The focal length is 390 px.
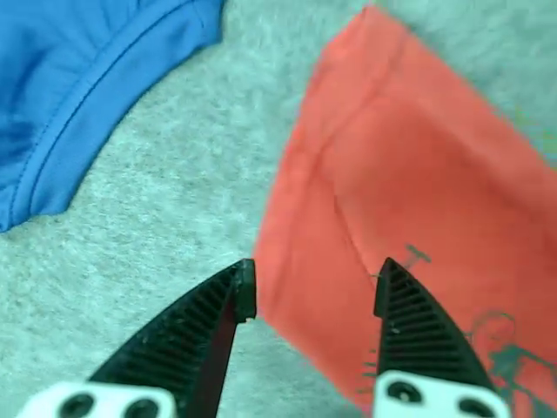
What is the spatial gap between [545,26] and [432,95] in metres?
0.053

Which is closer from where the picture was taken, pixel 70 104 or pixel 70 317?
pixel 70 104

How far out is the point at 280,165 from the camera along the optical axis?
187mm

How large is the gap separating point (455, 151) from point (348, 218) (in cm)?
5.5

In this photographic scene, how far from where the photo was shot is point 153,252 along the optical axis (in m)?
0.203

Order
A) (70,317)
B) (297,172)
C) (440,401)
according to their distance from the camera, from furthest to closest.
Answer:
(70,317) → (297,172) → (440,401)

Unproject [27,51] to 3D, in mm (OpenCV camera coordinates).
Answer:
(-100, -63, 164)

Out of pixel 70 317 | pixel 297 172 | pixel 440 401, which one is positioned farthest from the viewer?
pixel 70 317

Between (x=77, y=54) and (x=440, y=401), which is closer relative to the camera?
(x=440, y=401)

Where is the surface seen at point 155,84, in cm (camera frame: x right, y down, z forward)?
(-5.0, -5.3, 17.4)

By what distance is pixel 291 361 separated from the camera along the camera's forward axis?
0.228 metres

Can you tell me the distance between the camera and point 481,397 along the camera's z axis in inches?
2.83

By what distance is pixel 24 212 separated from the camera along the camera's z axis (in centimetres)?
18.6

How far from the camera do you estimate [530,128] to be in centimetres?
18.0

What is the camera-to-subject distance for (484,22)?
164mm

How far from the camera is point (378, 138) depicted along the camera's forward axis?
0.179 metres

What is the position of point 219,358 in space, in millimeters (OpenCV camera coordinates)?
(-13, 39, 101)

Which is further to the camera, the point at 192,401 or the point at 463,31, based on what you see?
the point at 463,31

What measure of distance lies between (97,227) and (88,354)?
81 mm

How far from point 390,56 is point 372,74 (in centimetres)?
1.0

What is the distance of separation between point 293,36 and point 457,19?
0.068m

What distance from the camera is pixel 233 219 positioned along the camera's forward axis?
0.196 metres
